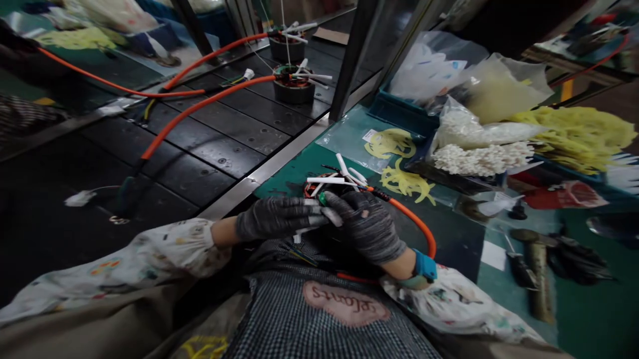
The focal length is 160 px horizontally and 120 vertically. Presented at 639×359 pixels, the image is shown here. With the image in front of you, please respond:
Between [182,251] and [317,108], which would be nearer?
[182,251]

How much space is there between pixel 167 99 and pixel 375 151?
59.9 cm

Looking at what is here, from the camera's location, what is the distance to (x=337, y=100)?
380 mm

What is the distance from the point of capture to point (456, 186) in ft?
1.301

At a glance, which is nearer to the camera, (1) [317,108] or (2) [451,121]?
(2) [451,121]

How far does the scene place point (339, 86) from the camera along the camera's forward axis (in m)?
0.344

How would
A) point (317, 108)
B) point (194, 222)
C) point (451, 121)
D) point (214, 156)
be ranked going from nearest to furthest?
point (194, 222)
point (451, 121)
point (214, 156)
point (317, 108)

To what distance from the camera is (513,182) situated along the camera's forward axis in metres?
0.418

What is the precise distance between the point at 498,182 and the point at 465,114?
0.755 ft

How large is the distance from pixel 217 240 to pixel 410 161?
0.477 metres

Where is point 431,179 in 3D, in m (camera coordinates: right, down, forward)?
(0.290, -0.002, 0.396)

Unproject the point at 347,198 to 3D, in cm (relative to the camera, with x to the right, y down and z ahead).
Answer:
(4.5, 3.6, 23.1)

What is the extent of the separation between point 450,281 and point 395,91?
0.517 metres

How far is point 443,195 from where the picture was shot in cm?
39.4

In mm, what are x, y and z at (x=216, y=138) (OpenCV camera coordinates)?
(-255, -141, 396)

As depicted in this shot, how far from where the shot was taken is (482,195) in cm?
40.6

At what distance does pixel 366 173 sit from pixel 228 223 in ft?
1.065

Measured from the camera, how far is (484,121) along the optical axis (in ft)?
1.121

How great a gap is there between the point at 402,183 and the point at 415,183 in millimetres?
35

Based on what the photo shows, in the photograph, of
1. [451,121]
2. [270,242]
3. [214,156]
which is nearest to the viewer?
[451,121]

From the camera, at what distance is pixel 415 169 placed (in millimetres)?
397

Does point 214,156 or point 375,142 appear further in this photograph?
point 375,142

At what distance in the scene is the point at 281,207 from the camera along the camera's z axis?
0.733ft
